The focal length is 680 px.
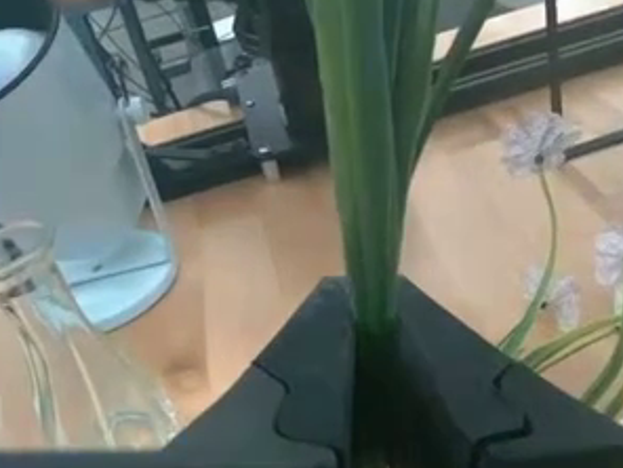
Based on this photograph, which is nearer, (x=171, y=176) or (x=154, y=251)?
(x=154, y=251)

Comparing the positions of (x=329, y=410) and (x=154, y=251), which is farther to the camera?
(x=154, y=251)

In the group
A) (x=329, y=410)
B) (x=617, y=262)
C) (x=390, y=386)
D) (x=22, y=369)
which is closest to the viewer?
(x=329, y=410)

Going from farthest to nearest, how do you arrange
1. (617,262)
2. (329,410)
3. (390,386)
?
(617,262), (390,386), (329,410)

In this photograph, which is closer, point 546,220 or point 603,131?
point 546,220

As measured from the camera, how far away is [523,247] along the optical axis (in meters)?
0.379

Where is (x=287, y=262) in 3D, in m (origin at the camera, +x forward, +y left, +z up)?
(0.421, 0.015, -0.017)

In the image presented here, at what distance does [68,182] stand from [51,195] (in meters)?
0.011

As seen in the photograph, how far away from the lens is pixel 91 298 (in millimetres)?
422

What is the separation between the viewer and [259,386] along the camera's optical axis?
0.069 m

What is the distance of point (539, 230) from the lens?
0.388 m

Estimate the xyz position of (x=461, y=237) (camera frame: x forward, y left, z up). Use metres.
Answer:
(0.401, -0.088, -0.001)

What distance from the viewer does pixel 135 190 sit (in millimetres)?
416

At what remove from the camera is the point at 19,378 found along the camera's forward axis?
39.0 centimetres

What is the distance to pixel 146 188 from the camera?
1.383 ft

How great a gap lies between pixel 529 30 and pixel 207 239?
348 mm

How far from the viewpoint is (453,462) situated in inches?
2.70

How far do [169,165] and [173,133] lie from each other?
0.090 metres

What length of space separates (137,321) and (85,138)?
118 millimetres

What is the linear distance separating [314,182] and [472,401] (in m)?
0.431

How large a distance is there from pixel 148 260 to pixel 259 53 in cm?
17.6

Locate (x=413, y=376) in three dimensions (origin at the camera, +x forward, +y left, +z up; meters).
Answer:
(0.080, -0.012, -0.017)

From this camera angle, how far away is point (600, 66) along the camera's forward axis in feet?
1.765
